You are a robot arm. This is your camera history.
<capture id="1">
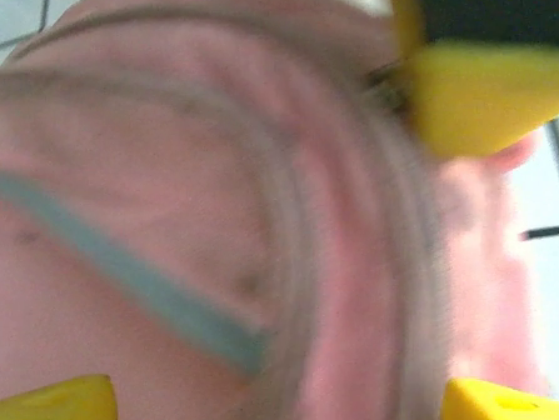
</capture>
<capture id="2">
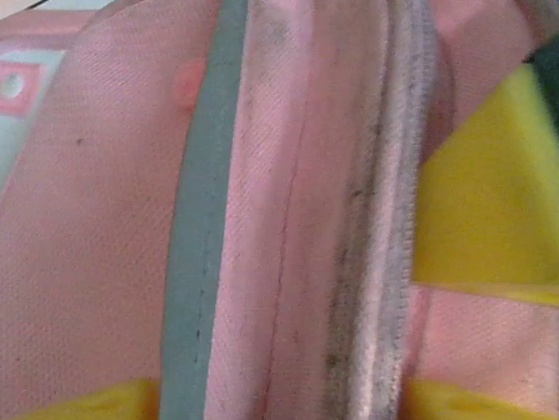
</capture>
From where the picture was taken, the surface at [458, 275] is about 83 millimeters away.
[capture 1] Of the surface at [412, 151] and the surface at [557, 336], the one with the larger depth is the surface at [557, 336].
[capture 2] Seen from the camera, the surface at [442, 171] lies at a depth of 87 millimeters.
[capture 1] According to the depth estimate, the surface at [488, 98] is 94 millimeters from the camera.
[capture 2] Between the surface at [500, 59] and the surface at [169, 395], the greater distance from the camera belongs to the surface at [500, 59].
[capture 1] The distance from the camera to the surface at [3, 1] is 385 millimeters.
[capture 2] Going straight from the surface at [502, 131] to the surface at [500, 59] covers 49 millimeters.
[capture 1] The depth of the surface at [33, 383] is 156 millimeters.
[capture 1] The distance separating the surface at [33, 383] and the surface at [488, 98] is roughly 154 millimeters.
